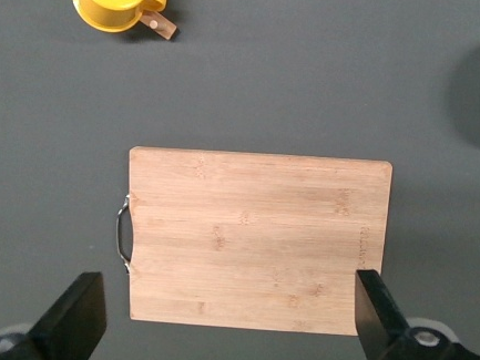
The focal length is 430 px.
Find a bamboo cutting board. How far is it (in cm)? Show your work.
Location: (253, 242)
Opposite edges: (134, 233), (383, 249)
Size in the image = sqrt((383 - 134)**2 + (249 - 233)**2) = 250 px
True size ~ 32.6 cm
Distance = focal length * true size / size in the image = 430 * 32.6 / 250 = 56.1 cm
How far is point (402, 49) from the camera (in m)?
0.526
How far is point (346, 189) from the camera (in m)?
0.544
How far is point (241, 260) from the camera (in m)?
0.567
